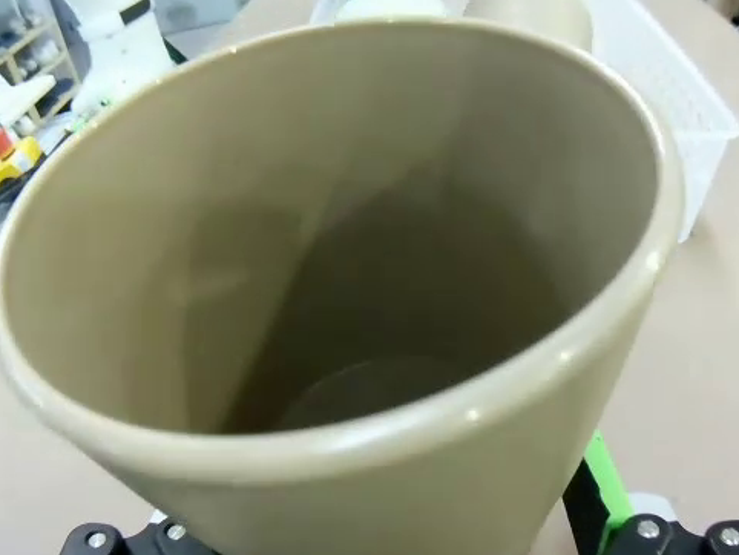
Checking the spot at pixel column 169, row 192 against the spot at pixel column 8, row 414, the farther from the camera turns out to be the spot at pixel column 8, row 414.
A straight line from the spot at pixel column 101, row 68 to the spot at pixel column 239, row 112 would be 29.7 inches long.
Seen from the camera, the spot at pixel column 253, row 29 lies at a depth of 23.9 inches.
